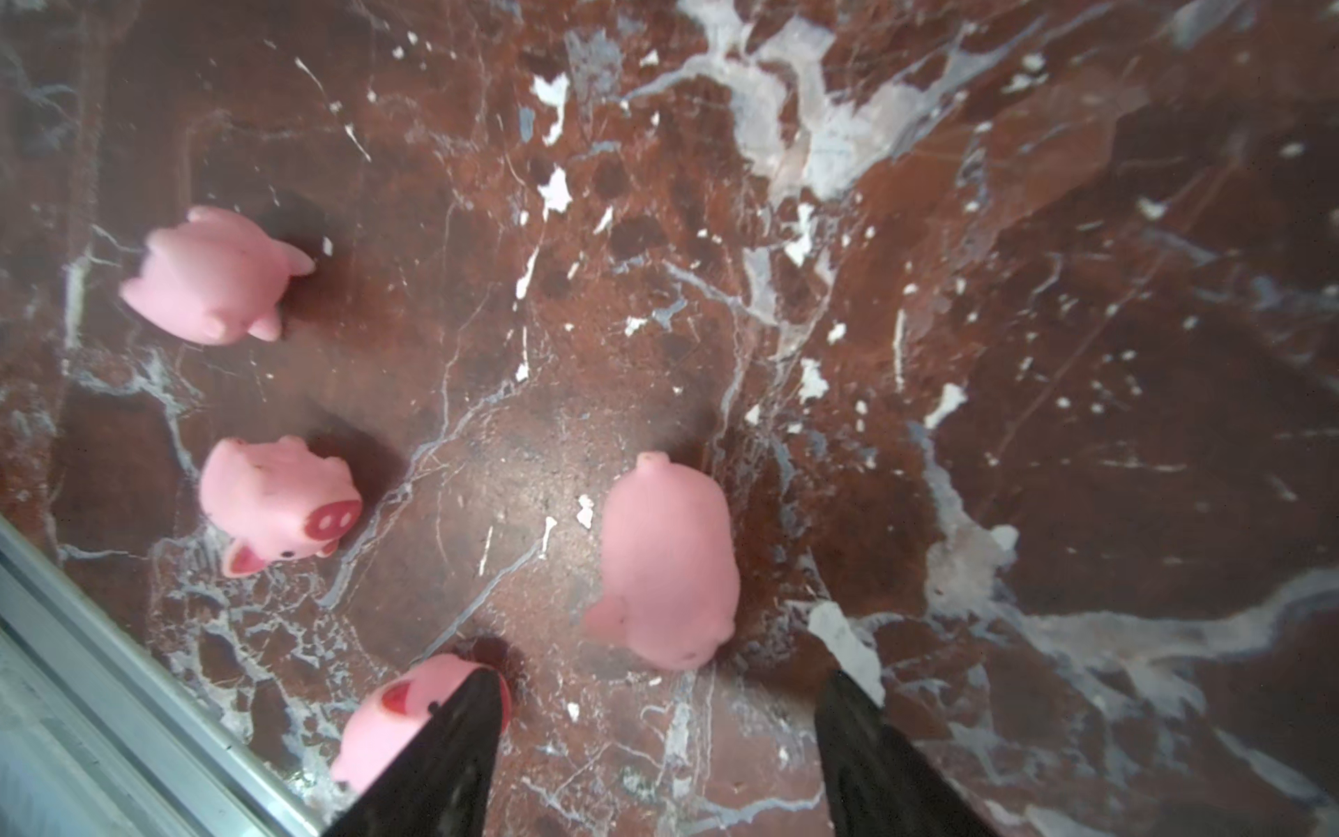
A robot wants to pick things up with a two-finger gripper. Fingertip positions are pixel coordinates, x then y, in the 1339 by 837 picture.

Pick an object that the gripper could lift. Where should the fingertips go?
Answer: [[580, 515], [794, 573]]

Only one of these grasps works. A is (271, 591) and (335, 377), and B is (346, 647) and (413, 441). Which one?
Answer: A

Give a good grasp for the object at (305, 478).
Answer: [[294, 571], [332, 424]]

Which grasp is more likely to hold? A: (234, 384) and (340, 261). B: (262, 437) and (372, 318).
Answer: A

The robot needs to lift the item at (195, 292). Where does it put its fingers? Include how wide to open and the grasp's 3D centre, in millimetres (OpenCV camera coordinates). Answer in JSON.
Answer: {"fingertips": [[234, 197], [334, 352]], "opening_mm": 62, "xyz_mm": [-115, -44, 147]}

